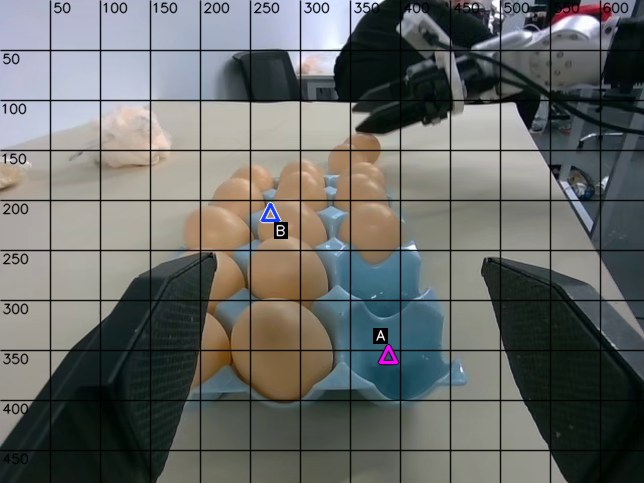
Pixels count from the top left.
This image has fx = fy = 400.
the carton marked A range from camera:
15.9 cm
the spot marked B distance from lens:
20.8 cm
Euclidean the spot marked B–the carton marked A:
9.5 cm
